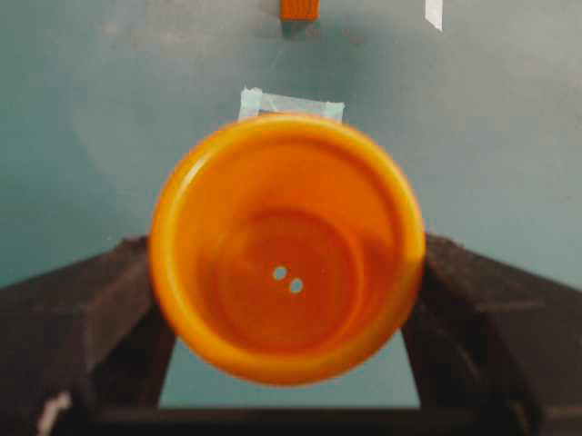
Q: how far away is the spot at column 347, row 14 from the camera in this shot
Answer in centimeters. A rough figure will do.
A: 40
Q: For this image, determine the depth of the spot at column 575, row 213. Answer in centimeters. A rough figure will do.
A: 37
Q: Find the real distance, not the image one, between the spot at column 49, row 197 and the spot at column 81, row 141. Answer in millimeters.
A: 41
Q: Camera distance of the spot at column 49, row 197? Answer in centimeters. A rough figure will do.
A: 35
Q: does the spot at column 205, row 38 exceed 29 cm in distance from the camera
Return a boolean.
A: True
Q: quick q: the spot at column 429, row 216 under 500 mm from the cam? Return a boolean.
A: True
